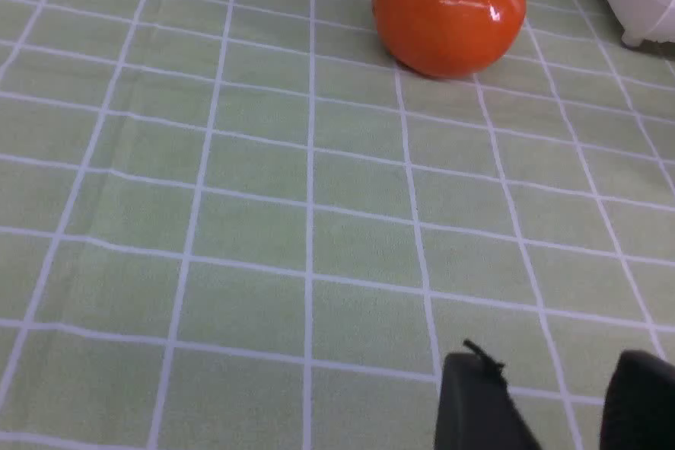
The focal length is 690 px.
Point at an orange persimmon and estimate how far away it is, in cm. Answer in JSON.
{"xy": [447, 9], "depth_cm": 33.6}
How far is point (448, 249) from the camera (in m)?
0.29
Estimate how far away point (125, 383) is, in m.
0.22
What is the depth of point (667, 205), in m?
0.35
